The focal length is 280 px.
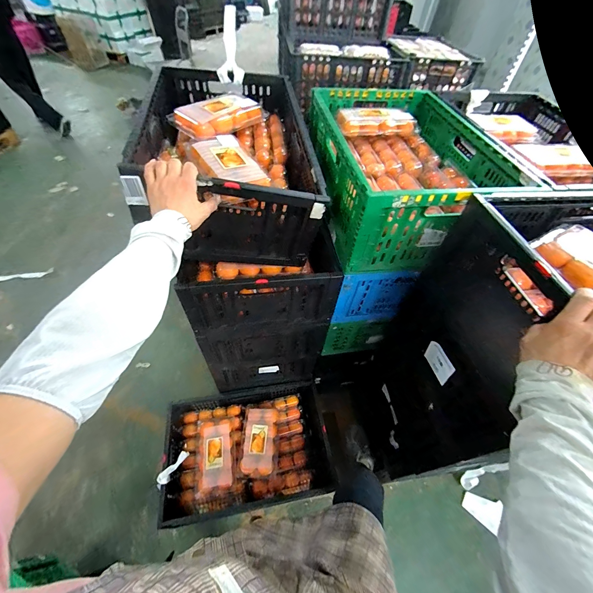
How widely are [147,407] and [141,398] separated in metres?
0.06

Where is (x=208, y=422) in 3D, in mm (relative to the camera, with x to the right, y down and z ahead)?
(-326, 469, 1033)

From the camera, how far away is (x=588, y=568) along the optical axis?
20.3 centimetres

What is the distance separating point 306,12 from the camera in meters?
1.11

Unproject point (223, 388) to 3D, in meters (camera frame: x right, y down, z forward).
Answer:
(-0.267, 0.339, 1.024)

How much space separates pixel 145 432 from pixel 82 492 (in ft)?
0.94

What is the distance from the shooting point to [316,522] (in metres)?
0.63

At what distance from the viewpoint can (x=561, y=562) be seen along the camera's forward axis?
21.3cm

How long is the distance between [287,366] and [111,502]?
0.92m

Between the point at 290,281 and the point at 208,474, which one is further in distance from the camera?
the point at 208,474

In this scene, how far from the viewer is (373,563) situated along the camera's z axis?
49.3 centimetres

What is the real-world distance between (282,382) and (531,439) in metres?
0.85

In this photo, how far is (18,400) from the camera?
240 mm

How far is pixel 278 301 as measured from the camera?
710 mm

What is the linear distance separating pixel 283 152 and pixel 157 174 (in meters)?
0.42

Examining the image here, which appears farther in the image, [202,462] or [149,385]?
[149,385]

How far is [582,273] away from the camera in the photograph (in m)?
0.47

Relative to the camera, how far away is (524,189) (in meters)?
0.54

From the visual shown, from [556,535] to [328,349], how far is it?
0.72m

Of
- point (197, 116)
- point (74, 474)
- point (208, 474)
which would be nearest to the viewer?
point (197, 116)

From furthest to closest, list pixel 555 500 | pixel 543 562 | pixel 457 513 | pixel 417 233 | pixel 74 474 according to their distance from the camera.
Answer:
pixel 74 474
pixel 457 513
pixel 417 233
pixel 555 500
pixel 543 562

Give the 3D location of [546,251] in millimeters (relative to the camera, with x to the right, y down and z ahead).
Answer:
(457, -82, 510)
